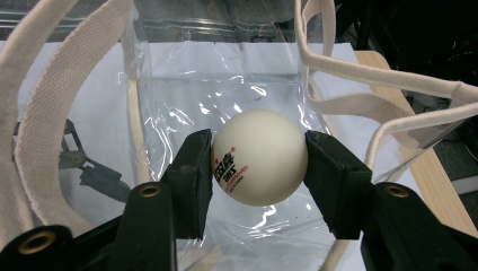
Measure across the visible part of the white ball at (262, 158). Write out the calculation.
Actual size ≈ 3.5 cm
Edges: (212, 158), (307, 158)
Apparent size = 307 - 212 = 95 px
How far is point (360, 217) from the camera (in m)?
0.073
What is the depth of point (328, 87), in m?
0.363
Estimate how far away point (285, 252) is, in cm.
25.9
